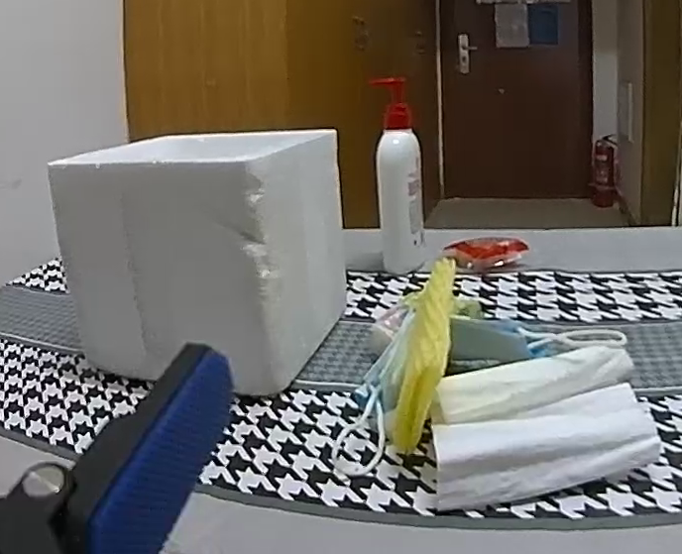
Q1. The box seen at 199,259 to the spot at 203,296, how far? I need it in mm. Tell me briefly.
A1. Close to 25 mm.

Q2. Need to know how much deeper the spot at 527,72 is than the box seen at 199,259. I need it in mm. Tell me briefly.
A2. It's 3297 mm farther away.

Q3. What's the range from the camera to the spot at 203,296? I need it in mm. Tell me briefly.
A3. 394 mm or so.

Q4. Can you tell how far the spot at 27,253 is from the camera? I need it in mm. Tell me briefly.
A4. It's roughly 1466 mm from the lens.

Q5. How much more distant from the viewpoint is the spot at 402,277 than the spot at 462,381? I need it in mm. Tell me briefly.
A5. I'd say 284 mm.

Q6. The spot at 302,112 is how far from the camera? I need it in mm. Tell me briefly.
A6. About 1762 mm.

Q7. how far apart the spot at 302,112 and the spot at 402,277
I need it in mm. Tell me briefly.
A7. It's about 1253 mm.

